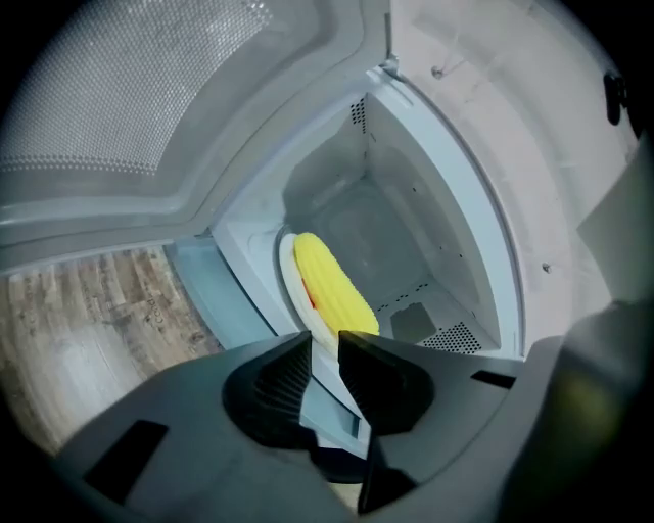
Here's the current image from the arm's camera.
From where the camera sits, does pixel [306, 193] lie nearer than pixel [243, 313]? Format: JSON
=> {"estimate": false}
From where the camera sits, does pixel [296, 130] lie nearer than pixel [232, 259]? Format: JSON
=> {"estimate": true}
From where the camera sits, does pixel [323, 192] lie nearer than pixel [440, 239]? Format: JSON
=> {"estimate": false}
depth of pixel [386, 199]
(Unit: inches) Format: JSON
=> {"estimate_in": 12.0}
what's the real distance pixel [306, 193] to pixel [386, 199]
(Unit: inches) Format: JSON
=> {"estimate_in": 6.8}
